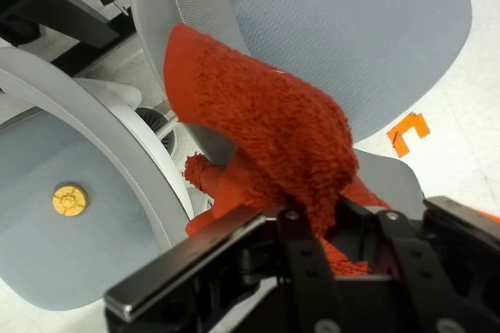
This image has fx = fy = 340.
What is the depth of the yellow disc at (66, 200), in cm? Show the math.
Physical span ~ 7.6 cm
Edges: (52, 200), (87, 200)
Span in pixels = 87 - 52 = 35 px
Distance = focal length * physical span / span in pixels = 340 * 7.6 / 35 = 73.8 cm
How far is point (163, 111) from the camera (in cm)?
112.6
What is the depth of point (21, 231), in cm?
80.4
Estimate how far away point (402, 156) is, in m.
1.279
